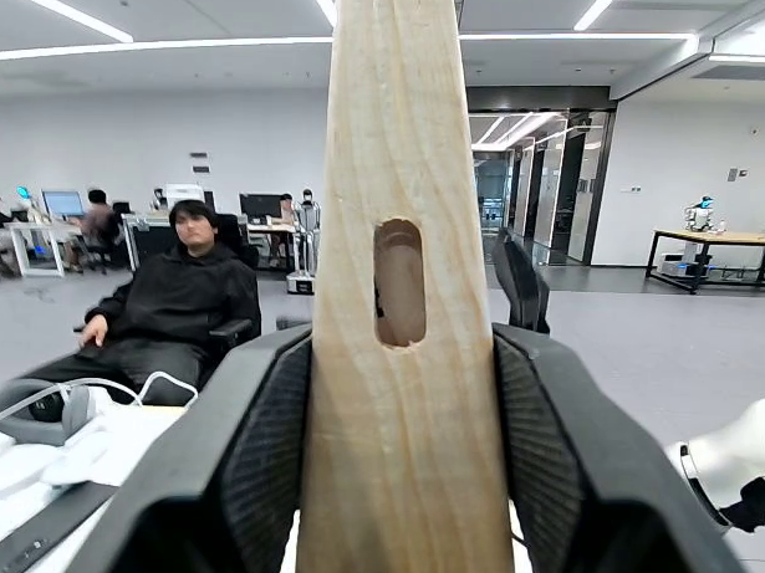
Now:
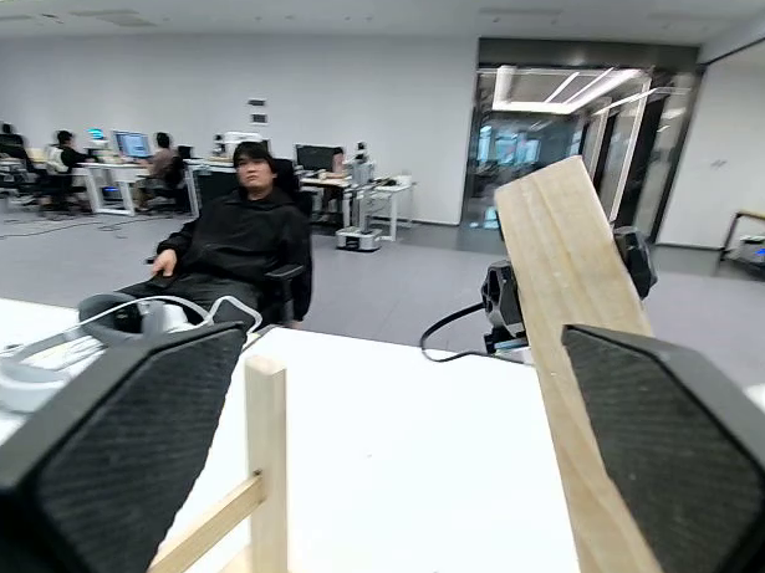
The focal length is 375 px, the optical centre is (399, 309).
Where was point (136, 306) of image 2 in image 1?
[56, 392]
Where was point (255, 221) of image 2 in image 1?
[196, 278]
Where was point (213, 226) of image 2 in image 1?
[149, 288]
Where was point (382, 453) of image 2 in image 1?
hidden
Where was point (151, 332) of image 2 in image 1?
[72, 421]
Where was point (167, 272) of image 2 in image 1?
[97, 341]
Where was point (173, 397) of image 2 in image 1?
on the gripper
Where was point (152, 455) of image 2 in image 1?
on the gripper
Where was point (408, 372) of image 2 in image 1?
hidden
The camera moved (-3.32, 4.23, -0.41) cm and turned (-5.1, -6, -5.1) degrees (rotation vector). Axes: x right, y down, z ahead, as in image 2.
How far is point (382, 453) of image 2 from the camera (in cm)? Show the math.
Same point in image 1: hidden, so can't triangulate
Depth ≈ 53.9 cm
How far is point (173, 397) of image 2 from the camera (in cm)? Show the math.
Same point in image 1: it moves with the camera, so can't triangulate
Depth ≈ 7.7 cm
